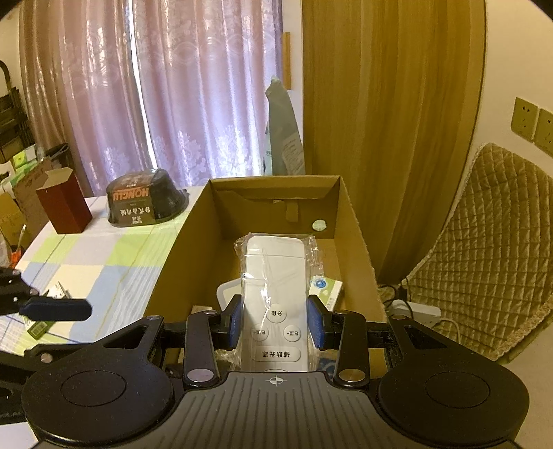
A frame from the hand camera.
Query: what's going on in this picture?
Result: a black gripper is in front of an open cardboard box with a white item in clear plastic in it, on a table by a curtained window.
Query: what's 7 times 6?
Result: it's 42
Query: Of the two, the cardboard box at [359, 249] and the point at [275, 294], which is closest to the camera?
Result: The point at [275, 294].
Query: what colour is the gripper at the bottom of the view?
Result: the gripper is black.
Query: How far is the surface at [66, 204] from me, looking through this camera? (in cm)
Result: 46.0 cm.
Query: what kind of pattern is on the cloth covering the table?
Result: pastel checks
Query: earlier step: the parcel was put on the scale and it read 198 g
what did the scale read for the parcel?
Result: it read 198 g.
